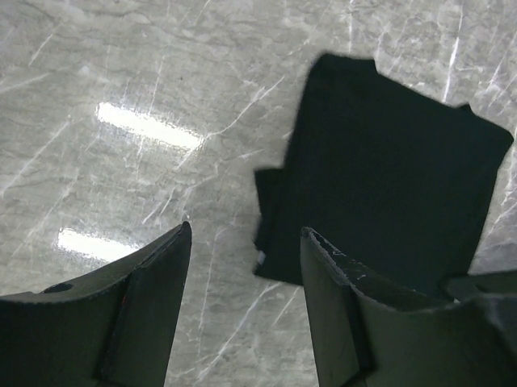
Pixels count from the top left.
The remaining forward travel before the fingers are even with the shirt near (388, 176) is 14.4 cm.
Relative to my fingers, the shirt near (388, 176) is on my right.
